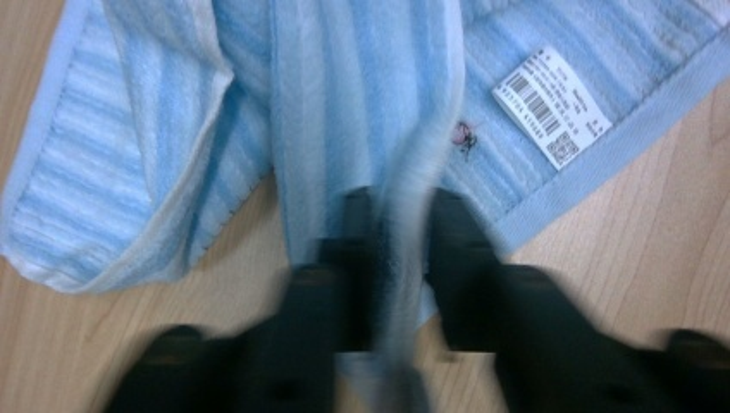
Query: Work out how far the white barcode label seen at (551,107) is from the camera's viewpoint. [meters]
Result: 0.147
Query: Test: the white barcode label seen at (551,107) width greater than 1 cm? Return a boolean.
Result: True
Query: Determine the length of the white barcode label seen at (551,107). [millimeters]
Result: 41
